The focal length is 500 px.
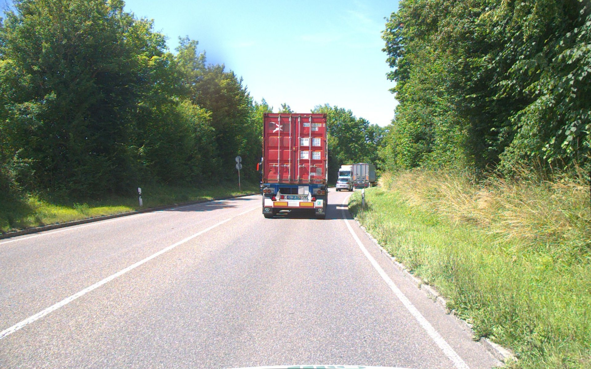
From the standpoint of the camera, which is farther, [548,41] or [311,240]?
[311,240]

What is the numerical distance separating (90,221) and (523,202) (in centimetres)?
1267

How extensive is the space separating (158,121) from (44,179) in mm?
15284

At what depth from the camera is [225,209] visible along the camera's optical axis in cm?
2105

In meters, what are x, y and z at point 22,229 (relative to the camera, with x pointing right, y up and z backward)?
(-7.38, -1.22, -13.22)

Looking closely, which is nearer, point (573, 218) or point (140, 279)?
point (140, 279)

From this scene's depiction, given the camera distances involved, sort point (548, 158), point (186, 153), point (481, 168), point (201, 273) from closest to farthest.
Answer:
point (201, 273) < point (548, 158) < point (481, 168) < point (186, 153)

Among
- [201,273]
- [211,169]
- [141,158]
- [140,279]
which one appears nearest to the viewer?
[140,279]

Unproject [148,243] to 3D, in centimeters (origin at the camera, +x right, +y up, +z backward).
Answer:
(-328, -128, -1071)

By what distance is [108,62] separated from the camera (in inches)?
921

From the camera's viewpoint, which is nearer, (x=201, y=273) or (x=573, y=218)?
(x=201, y=273)

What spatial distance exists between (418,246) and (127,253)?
17.8 feet

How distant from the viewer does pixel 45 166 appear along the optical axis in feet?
73.9

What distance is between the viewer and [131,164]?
2833cm

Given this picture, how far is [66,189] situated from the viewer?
2259 centimetres

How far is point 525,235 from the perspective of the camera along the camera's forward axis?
9.90 metres

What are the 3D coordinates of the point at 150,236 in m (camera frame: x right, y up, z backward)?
(-3.57, -1.24, -11.86)

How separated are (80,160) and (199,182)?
1869 cm

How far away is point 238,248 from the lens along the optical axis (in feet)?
33.1

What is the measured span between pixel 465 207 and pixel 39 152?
18.1 metres

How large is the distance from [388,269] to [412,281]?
881mm

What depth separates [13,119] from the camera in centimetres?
2060

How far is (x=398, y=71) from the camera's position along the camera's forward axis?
4579 cm
